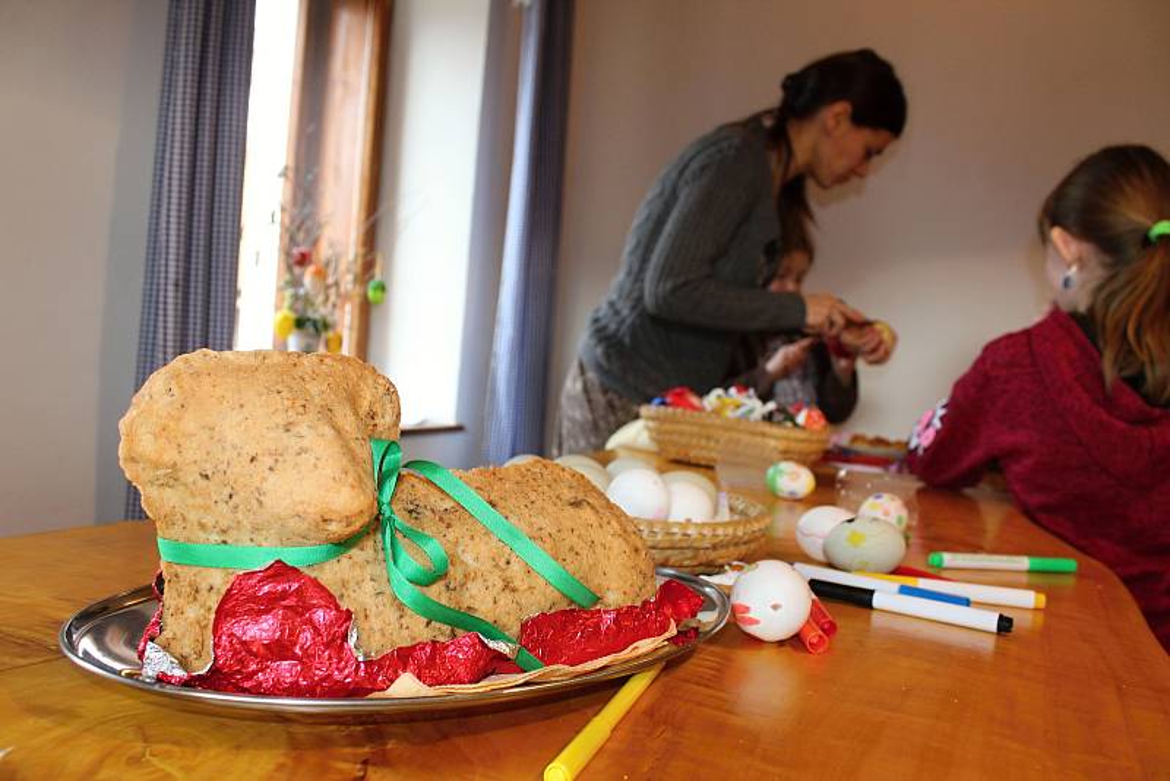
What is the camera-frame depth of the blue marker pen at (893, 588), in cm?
72.2
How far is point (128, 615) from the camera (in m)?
0.410
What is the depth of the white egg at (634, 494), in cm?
76.5
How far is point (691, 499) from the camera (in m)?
0.808
